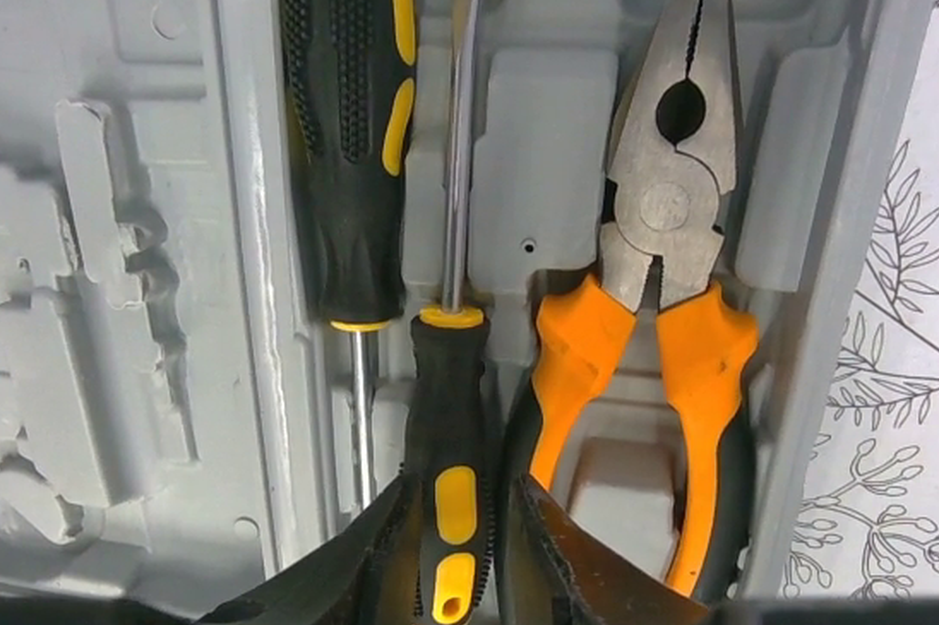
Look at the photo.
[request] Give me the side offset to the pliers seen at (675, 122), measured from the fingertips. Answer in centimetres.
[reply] Right: 4.0cm.
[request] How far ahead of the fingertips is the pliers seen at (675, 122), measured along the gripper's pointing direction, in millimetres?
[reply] 42mm.
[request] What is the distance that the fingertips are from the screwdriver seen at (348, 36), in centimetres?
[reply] 9.4cm.
